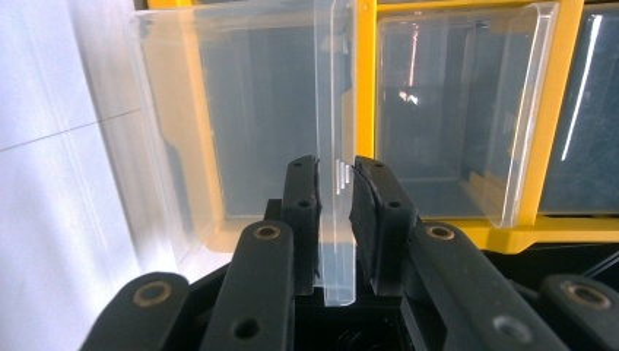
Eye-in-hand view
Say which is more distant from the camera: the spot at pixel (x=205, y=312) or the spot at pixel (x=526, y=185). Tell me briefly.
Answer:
Farther: the spot at pixel (x=526, y=185)
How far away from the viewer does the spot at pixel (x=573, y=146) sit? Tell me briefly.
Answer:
18.0 centimetres, roughly.
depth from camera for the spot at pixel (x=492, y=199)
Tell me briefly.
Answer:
Approximately 19.1 centimetres.
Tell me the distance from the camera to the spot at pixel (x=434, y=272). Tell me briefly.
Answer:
Approximately 6.1 centimetres.
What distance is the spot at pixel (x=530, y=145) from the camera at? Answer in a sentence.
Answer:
It's 16.7 centimetres away.
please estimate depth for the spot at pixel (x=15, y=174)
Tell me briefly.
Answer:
Looks like 9.6 centimetres.
